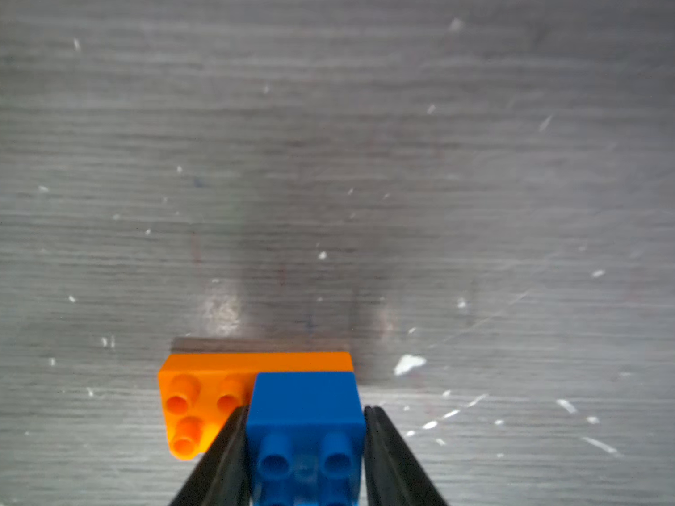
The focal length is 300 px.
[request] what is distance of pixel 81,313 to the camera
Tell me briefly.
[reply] Approximately 0.096 metres.
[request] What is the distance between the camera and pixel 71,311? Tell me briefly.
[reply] About 0.096 metres from the camera.
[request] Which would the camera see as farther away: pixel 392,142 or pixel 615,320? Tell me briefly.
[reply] Pixel 615,320.
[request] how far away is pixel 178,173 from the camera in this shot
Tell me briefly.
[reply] It's 0.085 metres away.
